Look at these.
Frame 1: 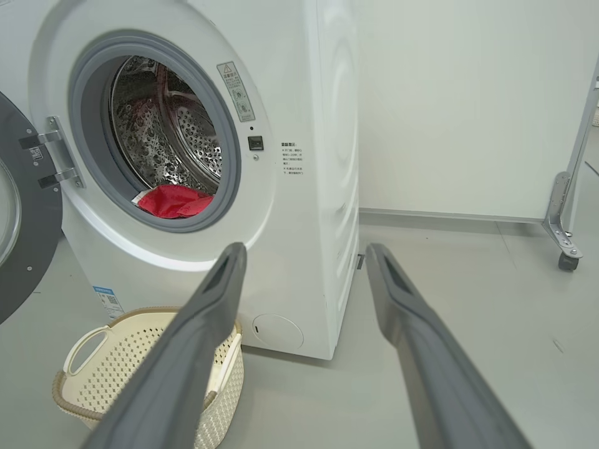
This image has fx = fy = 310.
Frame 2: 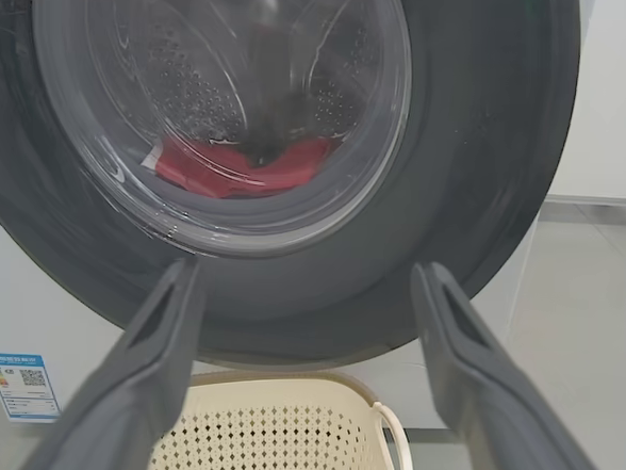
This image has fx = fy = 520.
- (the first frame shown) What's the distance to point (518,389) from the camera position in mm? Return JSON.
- {"estimate_mm": 555}
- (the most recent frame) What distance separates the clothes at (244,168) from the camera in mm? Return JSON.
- {"estimate_mm": 516}
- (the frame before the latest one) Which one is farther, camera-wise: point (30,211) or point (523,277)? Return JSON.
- {"estimate": "point (523,277)"}
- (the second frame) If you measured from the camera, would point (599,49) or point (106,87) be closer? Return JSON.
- {"estimate": "point (106,87)"}
